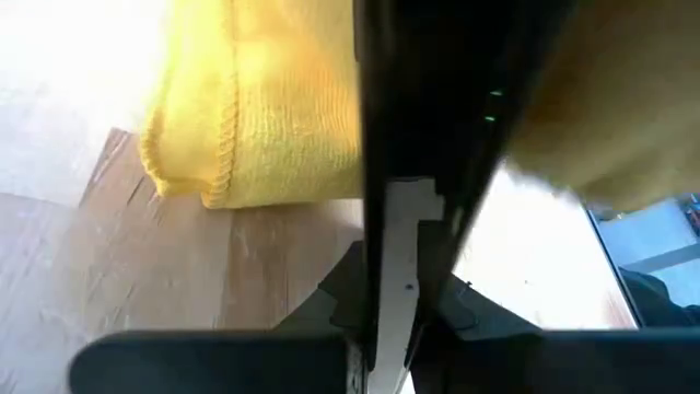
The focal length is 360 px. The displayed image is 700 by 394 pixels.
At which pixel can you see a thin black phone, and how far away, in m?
(416, 130), 0.047 m

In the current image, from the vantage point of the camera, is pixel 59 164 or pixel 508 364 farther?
pixel 59 164

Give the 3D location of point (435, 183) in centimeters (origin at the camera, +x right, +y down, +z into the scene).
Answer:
(1.2, -0.2, 5.2)

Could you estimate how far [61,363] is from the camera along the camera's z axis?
102 millimetres

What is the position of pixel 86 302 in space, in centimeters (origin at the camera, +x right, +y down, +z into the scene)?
(-8.7, 3.3, 11.4)

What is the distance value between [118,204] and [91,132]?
1.24 inches

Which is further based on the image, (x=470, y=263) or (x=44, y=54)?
(x=470, y=263)

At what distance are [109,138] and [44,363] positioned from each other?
8.2 cm

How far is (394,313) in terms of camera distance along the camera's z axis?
7.0cm

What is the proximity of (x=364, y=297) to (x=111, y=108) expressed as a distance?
139 millimetres

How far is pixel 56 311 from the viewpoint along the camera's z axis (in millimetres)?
107

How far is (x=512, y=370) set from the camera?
0.043 metres

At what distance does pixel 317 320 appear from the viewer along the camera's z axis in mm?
62

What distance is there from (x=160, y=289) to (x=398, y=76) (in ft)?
0.412

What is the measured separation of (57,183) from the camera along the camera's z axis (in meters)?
0.123

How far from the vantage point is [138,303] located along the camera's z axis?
12.4cm

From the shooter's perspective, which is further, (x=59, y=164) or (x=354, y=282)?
(x=59, y=164)

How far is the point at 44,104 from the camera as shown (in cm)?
13.2
